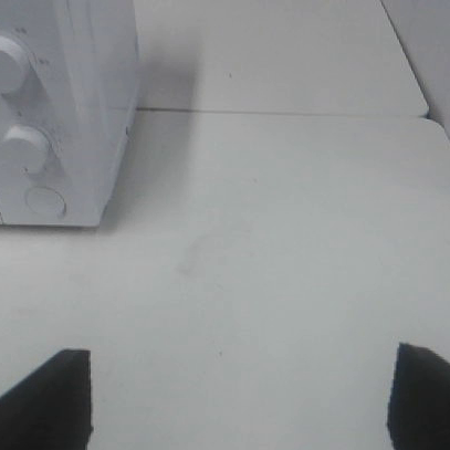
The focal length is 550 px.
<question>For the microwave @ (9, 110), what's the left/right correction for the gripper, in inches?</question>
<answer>left by 7.1 inches</answer>
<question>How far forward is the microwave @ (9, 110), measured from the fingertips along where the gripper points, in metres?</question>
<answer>about 0.362 metres</answer>
